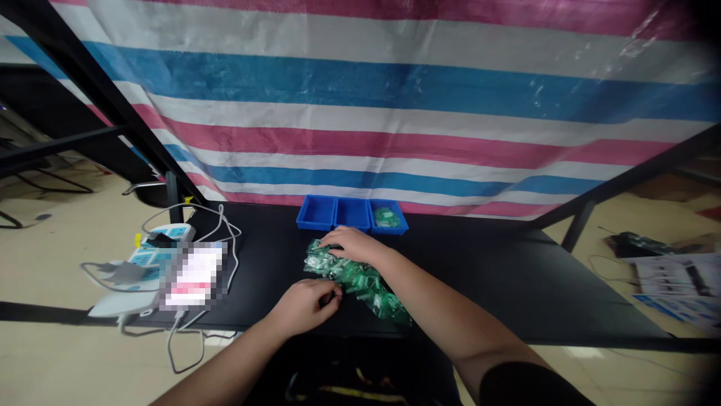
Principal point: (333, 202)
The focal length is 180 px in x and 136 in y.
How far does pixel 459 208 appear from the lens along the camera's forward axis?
1.951ft

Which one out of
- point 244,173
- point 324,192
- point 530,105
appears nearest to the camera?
point 530,105

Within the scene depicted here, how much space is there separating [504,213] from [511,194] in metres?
0.13

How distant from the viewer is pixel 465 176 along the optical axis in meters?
0.46

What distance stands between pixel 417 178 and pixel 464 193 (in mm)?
171

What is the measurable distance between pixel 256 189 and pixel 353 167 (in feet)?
1.01

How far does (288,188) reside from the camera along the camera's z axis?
20.82 inches

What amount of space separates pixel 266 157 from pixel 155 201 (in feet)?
2.23

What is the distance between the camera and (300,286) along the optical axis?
32.5 centimetres

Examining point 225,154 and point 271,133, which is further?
point 225,154

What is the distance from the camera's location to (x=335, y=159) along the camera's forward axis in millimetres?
427

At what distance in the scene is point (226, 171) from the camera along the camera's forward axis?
46.5 centimetres

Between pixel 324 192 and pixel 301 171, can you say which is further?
pixel 324 192

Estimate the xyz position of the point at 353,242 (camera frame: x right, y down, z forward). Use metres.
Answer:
(0.041, 0.109, 0.362)

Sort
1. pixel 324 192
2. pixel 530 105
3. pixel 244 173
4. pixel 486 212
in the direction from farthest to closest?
pixel 486 212
pixel 324 192
pixel 244 173
pixel 530 105

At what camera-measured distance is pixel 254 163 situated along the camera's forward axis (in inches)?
17.26

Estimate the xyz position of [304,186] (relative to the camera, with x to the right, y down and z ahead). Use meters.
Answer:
(-0.086, -0.061, 0.526)

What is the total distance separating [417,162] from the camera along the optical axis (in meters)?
0.44

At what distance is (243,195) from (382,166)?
17.55 inches

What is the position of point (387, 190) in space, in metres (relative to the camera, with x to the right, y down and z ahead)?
(0.161, -0.046, 0.529)

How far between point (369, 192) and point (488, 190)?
34.3 cm

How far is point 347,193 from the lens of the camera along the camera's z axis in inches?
21.55
